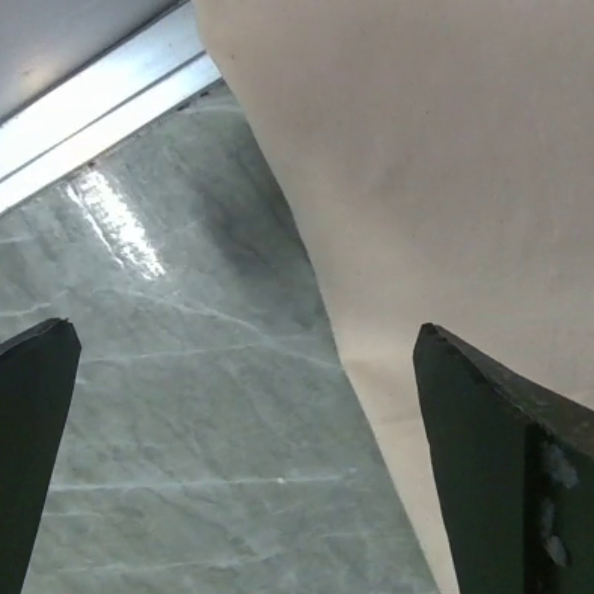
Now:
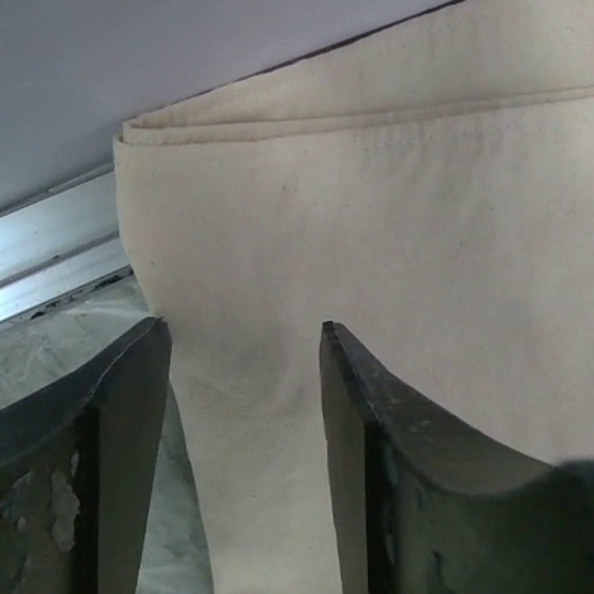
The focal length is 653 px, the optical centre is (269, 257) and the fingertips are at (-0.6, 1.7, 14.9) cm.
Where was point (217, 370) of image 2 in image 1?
[304, 157]
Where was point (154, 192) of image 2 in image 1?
out of view
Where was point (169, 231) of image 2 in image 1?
[247, 29]
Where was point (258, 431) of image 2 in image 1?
[351, 213]
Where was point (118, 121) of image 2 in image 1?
out of view
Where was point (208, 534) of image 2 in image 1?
[328, 308]
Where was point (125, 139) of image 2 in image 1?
out of view
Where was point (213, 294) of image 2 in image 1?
[298, 84]
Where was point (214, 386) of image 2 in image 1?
[303, 172]
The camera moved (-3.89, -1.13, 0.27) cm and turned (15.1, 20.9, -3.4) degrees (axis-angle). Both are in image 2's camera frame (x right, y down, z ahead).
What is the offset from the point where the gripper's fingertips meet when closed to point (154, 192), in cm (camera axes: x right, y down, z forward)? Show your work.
Match in image 1: out of view, so can't triangulate
Estimated depth ≈ 16.7 cm
Right of the camera = (x − centre x) × depth / focal length = (154 − 269) × 16.7 / 653 = -2.9 cm
Down from the camera = (y − centre y) × depth / focal length = (192 − 257) × 16.7 / 653 = -1.7 cm
From the fingertips = (right, down, depth) − fingertips = (-2.9, -1.7, 16.7) − (-0.6, 1.7, 14.9) = (-2.3, -3.4, 1.8) cm
Between the fingers? no
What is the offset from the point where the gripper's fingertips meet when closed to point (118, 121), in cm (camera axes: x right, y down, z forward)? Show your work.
Match in image 1: out of view, so can't triangulate
Estimated depth ≈ 16.0 cm
Right of the camera = (x − centre x) × depth / focal length = (118 − 269) × 16.0 / 653 = -3.7 cm
Down from the camera = (y − centre y) × depth / focal length = (121 − 257) × 16.0 / 653 = -3.3 cm
From the fingertips = (right, down, depth) − fingertips = (-3.7, -3.3, 16.0) − (-0.6, 1.7, 14.9) = (-3.1, -5.0, 1.1) cm
Between the fingers? no
